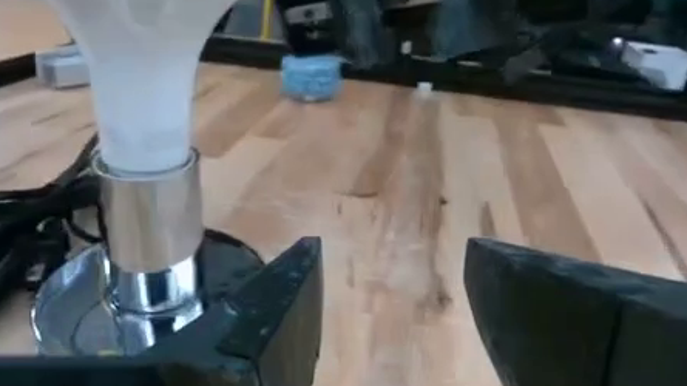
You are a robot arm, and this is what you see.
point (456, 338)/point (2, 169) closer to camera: point (456, 338)
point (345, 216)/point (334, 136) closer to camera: point (345, 216)
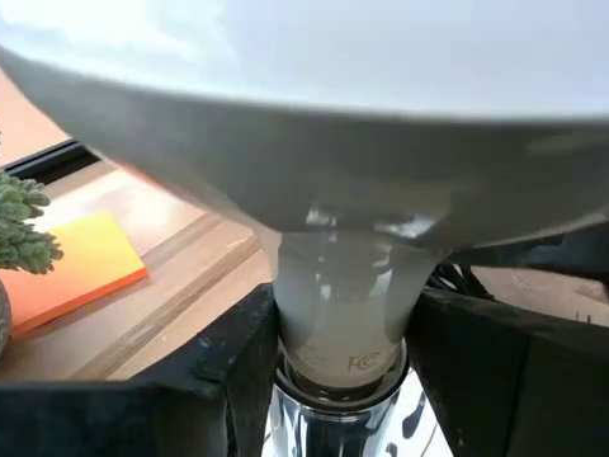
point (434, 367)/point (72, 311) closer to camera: point (434, 367)
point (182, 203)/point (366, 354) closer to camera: point (366, 354)
